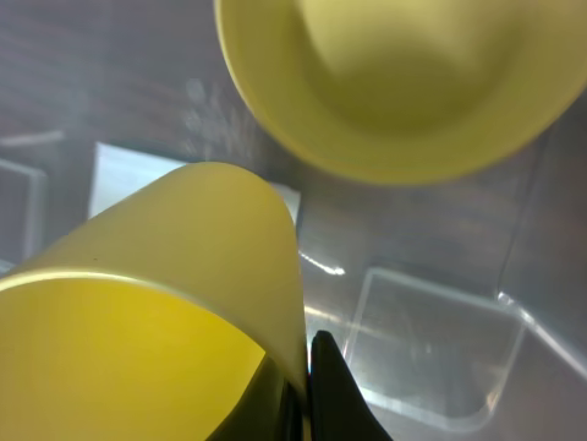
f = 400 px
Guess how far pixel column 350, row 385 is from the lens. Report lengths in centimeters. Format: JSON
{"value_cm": 7.0}
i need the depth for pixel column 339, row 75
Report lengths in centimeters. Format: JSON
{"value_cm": 17.4}
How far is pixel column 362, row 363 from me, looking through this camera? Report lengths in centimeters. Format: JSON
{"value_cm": 20.9}
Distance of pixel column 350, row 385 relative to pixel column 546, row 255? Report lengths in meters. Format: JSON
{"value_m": 0.153}
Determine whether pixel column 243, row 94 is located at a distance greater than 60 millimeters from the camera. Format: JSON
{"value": true}
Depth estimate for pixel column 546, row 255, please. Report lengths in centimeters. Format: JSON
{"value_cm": 17.9}
